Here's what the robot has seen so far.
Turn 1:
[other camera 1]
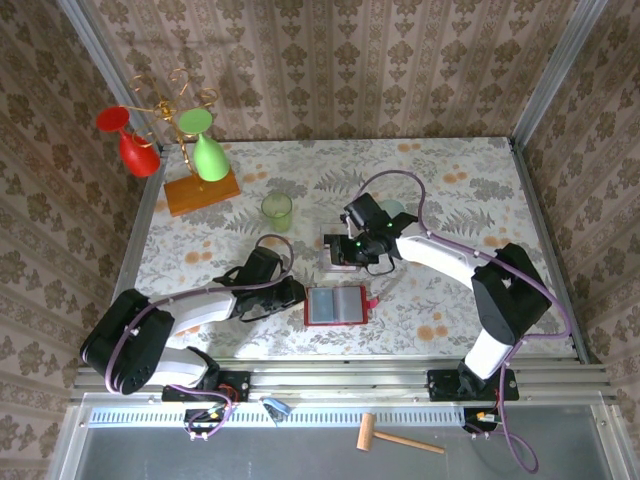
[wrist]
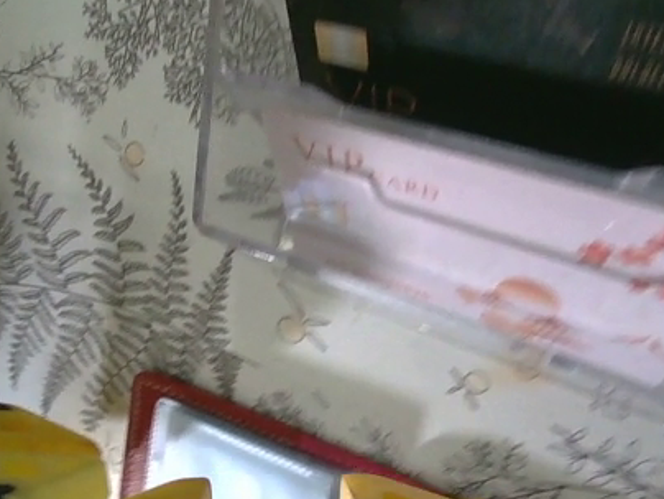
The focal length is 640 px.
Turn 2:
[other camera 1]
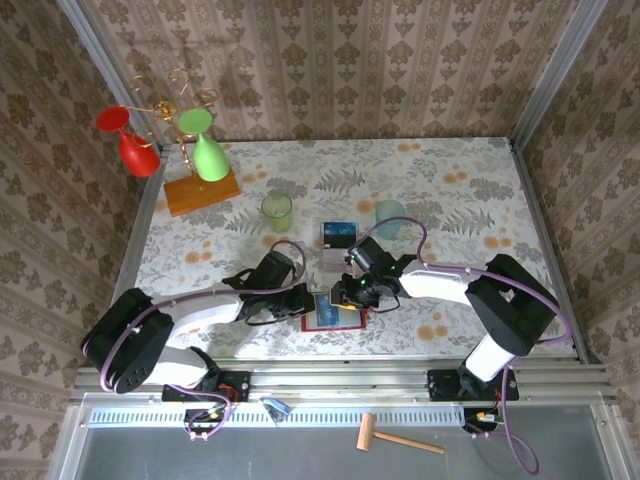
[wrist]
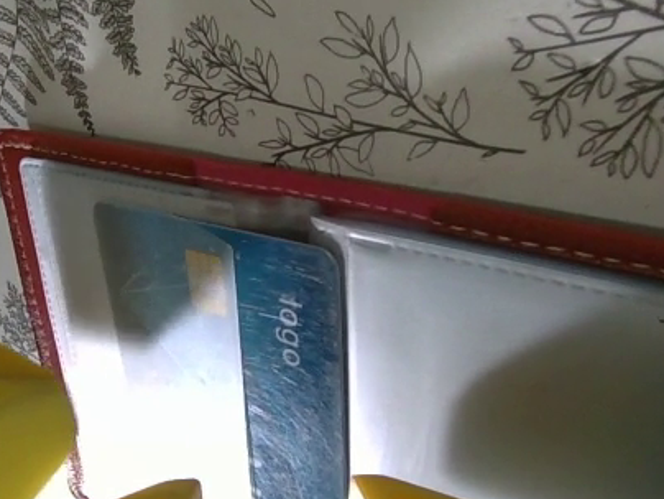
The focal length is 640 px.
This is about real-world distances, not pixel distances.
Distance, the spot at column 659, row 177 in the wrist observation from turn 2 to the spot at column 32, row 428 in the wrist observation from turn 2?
10.7 centimeters

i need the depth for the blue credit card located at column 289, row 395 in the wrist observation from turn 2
11.2 centimeters

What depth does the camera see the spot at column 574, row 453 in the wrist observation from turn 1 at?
15.6 centimeters

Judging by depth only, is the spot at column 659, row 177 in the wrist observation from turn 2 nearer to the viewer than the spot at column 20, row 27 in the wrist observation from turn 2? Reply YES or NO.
YES

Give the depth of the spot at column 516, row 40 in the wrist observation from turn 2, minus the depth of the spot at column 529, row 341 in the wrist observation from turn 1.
-8.0 centimeters

